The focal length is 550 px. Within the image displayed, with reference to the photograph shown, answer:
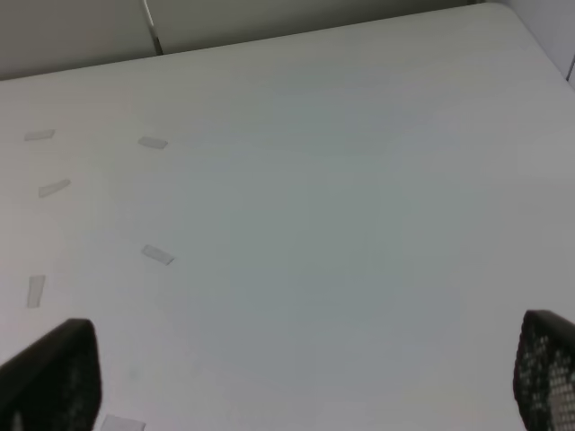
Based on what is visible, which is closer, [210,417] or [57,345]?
[57,345]

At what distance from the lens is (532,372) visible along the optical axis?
0.358ft

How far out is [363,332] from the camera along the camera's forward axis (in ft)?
1.35

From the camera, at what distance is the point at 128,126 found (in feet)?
1.97

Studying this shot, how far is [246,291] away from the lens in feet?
1.47

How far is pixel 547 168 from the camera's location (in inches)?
19.65

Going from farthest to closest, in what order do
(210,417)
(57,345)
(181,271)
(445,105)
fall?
(445,105) → (181,271) → (210,417) → (57,345)

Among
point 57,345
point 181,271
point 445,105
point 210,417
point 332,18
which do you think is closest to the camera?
point 57,345

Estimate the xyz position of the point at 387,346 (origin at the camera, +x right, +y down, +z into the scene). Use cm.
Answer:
(7.2, 9.5, 40.3)

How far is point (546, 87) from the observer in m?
0.57

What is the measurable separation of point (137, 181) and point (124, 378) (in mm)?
206

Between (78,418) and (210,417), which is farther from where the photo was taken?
(210,417)

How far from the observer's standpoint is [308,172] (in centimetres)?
52.7

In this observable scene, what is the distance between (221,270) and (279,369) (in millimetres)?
104

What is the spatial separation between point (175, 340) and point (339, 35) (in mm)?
432

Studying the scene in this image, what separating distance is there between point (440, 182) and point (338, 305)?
6.26 inches

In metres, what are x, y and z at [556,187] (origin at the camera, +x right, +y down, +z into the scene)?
(0.234, -0.025, 0.484)

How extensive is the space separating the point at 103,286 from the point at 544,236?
0.37m

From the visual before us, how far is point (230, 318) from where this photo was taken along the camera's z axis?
43.2 cm

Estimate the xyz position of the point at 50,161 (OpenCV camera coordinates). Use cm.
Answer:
(-24.9, -5.7, 57.5)

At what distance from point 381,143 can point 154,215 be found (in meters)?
0.23

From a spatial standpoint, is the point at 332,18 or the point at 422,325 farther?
the point at 332,18

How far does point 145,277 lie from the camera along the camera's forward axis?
46.5 cm
